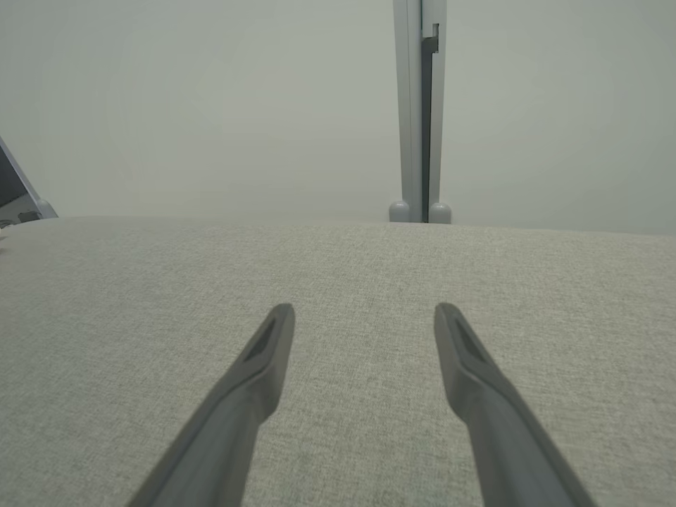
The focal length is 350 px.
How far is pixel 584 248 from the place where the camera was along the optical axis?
0.830ft

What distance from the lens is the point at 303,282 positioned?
0.25 m

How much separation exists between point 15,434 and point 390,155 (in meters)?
0.57

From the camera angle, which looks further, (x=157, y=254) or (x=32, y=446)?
(x=157, y=254)

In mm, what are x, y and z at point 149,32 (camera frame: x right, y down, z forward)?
(-320, -375, 627)

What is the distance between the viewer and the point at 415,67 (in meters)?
0.53

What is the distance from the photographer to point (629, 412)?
0.13 metres

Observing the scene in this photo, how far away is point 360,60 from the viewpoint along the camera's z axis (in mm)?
544

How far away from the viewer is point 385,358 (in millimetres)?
176

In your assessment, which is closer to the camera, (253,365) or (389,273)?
(253,365)

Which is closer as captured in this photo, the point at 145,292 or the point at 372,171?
the point at 145,292

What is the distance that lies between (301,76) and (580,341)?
1.845 feet

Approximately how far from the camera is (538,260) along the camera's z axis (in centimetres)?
24.1

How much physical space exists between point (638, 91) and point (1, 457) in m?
0.70

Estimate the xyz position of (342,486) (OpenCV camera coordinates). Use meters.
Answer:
(0.001, 0.089, 0.126)

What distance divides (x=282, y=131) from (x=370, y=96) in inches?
6.84

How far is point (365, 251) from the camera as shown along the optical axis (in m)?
0.28

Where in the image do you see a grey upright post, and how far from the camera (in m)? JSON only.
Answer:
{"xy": [413, 105], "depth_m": 0.558}
